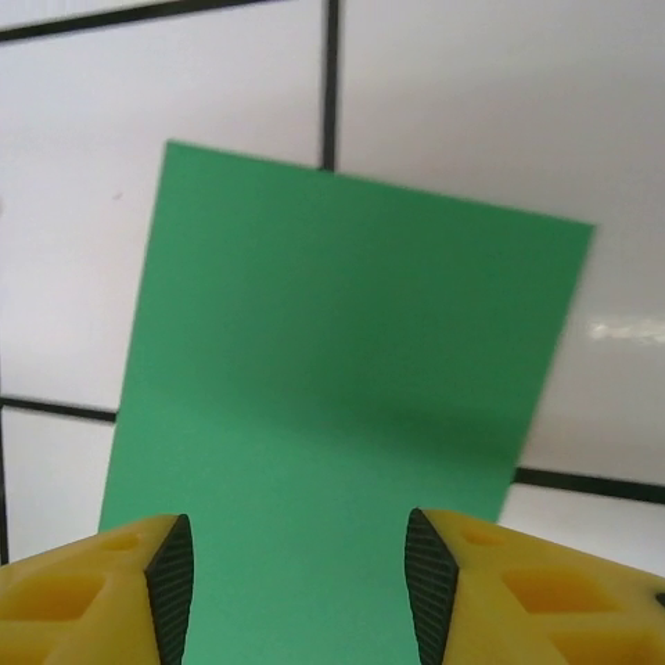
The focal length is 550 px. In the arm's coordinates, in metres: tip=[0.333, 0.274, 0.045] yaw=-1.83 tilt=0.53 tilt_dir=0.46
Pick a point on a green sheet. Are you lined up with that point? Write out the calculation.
Green sheet: at (345, 338)
Spot straight below the gripper: (352, 479)
Error right in the picture ≈ -0.001 m
Error up in the picture ≈ 0.032 m
Picture right, in the arm's axes = (cos(yaw), sin(yaw)) = (cos(-1.83), sin(-1.83)) = (-0.256, -0.967)
Picture up, in the arm's axes = (-sin(yaw), cos(yaw)) = (0.967, -0.256)
Move = error right * picture right + error up * picture up = -0.001 * (-0.256, -0.967) + 0.032 * (0.967, -0.256) = (0.031, -0.007) m
New position = tip + move = (0.333, 0.274) + (0.031, -0.007) = (0.364, 0.267) m
Length of the move = sqrt(0.031^2 + (-0.007)^2) = 0.032 m
Lined up (within 0.02 m)? 0.032 >= 0.02, so no
